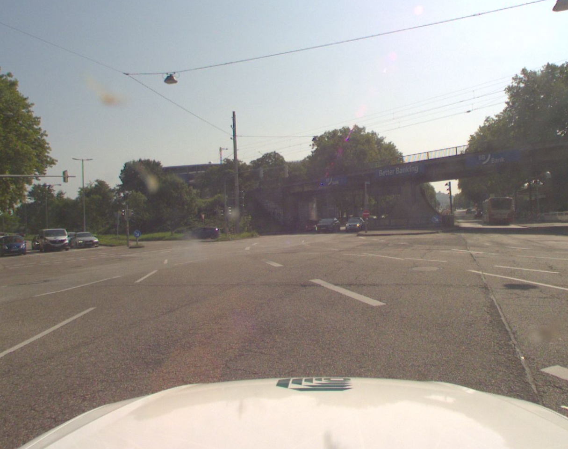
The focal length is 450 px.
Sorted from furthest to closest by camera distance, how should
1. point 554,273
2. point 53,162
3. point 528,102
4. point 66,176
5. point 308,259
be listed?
point 528,102 > point 53,162 > point 66,176 > point 308,259 > point 554,273

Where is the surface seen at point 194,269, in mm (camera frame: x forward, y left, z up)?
(13518, 2585, -1290)

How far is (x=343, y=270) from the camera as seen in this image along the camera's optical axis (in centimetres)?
1114

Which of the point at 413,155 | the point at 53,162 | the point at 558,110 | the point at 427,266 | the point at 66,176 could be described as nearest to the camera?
the point at 427,266

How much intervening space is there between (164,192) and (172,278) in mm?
51710

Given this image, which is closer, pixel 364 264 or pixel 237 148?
pixel 364 264

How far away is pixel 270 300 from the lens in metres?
7.72

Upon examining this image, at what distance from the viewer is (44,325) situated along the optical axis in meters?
7.26

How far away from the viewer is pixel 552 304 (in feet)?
21.2

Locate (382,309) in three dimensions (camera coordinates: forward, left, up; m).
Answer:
(6.58, -1.44, -1.22)

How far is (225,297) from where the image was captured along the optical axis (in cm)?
832

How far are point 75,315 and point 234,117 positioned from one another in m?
41.4

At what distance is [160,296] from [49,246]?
3435 cm

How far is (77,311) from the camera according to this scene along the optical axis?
8.11 metres

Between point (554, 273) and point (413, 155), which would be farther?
point (413, 155)

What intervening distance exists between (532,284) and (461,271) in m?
2.01

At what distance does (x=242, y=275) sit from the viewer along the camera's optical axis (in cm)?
1114

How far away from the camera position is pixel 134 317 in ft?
23.6

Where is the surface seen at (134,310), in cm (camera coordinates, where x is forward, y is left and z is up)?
(771, 245, -139)

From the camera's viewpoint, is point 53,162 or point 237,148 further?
point 237,148

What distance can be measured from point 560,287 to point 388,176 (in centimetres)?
4024

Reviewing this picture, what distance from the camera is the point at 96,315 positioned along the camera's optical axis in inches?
297

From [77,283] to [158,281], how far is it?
2557 mm
